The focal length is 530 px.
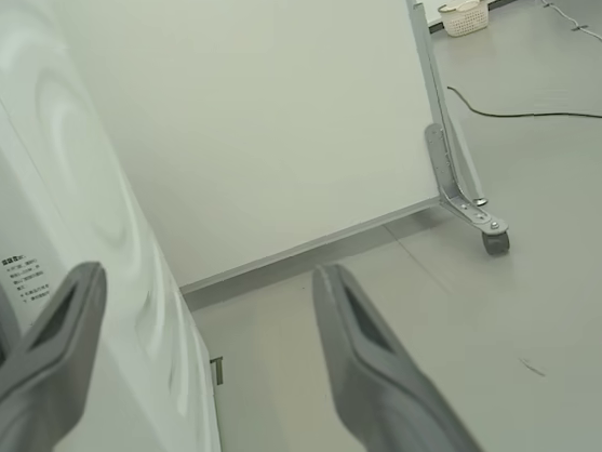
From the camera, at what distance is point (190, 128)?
3.369 ft

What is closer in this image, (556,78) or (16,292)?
(16,292)

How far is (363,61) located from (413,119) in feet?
0.524

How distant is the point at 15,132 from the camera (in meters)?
0.434

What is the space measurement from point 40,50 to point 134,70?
338 millimetres

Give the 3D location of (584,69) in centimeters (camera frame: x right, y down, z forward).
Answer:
(86.2, -48.1, 191.2)

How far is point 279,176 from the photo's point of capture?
1113 mm

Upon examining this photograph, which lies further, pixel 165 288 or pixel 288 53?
pixel 288 53

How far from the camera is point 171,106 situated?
1.001 m

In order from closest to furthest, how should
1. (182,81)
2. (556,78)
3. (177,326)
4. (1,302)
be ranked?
(1,302)
(177,326)
(182,81)
(556,78)

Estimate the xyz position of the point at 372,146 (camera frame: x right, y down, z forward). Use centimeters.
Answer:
(13.4, -15.8, 114.0)

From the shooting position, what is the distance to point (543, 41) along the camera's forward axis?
2.353m

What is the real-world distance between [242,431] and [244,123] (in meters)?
0.568

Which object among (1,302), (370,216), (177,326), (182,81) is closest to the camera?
(1,302)

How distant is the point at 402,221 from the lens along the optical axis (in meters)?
1.353

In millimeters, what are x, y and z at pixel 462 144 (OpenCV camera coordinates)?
(317, -164, 1199)

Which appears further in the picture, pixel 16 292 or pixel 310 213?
pixel 310 213

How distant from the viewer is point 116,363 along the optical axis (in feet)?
1.589

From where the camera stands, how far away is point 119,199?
76.5 centimetres

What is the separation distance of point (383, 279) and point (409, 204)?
179 mm

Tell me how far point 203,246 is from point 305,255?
291 millimetres

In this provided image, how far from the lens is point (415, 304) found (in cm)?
103.7

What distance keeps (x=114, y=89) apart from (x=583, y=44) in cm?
179.8
